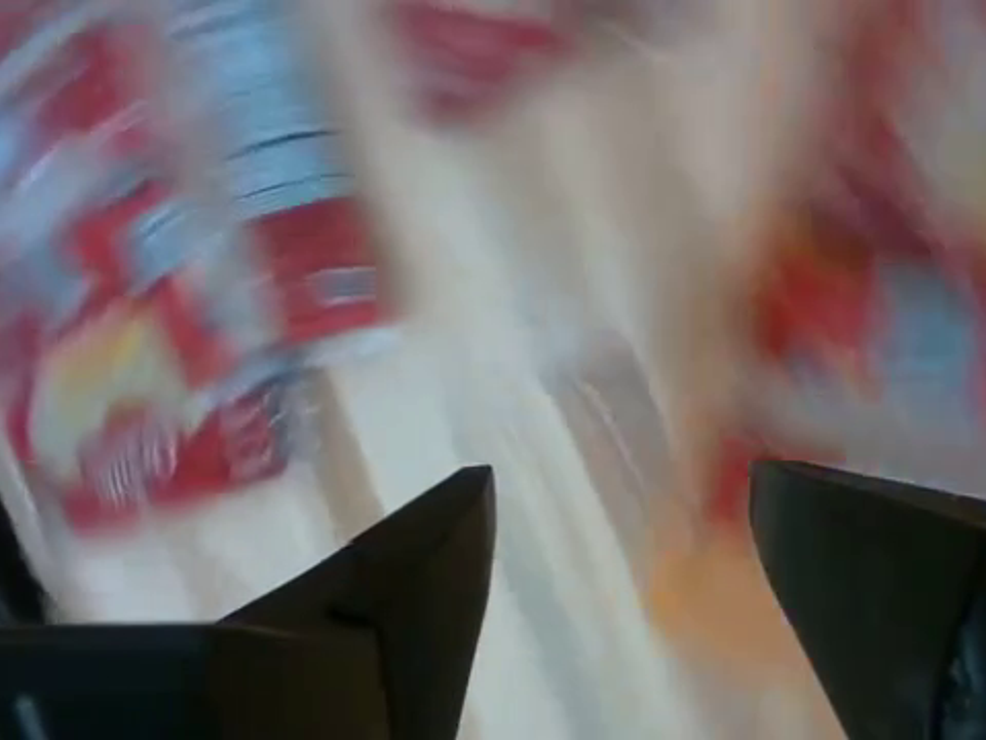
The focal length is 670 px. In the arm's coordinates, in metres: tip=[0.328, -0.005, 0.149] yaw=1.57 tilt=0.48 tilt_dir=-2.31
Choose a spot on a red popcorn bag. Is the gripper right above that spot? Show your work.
Red popcorn bag: pixel (982, 311)
Where the gripper would land: (722, 417)
Gap right in the picture ≈ 0.078 m
Gap up in the picture ≈ 0.035 m
Picture right, in the arm's axes = (cos(yaw), sin(yaw)) = (cos(1.57), sin(1.57)) = (0.001, 1.000)
Picture up, in the arm's axes = (-sin(yaw), cos(yaw)) = (-1.000, 0.001)
Move = gap right · picture right + gap up · picture up = 0.078 · (0.001, 1.000) + 0.035 · (-1.000, 0.001) = (-0.035, 0.078) m
Goal = tip + move = (0.328, -0.005) + (-0.035, 0.078) = (0.293, 0.073) m
Distance to move = √((-0.035)² + 0.078²) = 0.085 m
Lined up (within 0.02 m)? 0.085 ≥ 0.02, so no
